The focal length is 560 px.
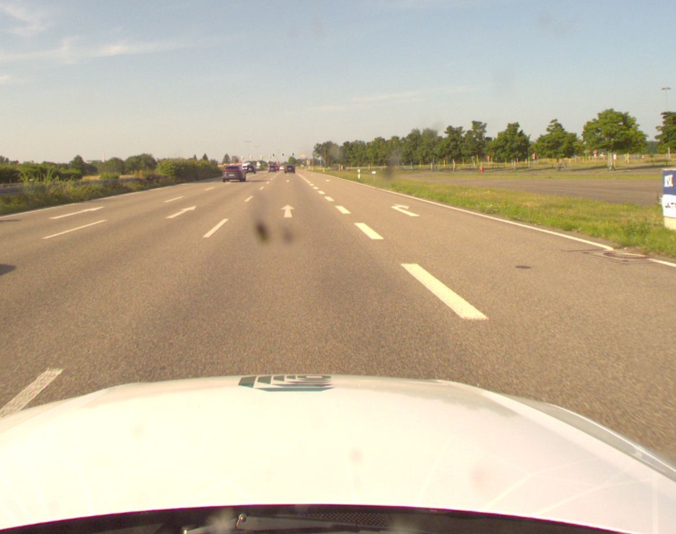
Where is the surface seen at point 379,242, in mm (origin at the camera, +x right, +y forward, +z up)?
(736, 11198, 509)

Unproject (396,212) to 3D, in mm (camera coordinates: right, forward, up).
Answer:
(1724, 17921, 1738)

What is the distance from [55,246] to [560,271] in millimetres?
8749

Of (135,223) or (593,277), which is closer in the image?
(593,277)

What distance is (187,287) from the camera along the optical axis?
7161mm

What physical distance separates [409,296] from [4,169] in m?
58.6

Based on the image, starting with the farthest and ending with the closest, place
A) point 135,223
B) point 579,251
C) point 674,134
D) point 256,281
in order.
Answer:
point 674,134, point 135,223, point 579,251, point 256,281

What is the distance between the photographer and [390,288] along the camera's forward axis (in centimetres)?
712

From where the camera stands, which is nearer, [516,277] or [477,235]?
[516,277]

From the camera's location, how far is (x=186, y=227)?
1401 cm

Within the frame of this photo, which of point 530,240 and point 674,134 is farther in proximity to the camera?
point 674,134

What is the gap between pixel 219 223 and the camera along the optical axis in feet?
48.4

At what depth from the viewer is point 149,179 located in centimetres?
4024

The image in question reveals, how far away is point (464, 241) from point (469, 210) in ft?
23.9

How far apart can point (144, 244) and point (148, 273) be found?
10.6 ft

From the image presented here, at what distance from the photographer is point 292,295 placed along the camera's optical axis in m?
6.85

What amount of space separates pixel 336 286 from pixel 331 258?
218 cm

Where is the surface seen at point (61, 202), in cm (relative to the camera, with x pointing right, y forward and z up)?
(-1154, 2222, 255)

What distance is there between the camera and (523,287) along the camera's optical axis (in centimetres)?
729

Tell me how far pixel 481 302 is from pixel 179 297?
3384 millimetres

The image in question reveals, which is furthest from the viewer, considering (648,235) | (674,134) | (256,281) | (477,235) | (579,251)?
(674,134)

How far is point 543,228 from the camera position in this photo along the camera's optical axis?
13301 millimetres

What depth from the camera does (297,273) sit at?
26.6 feet
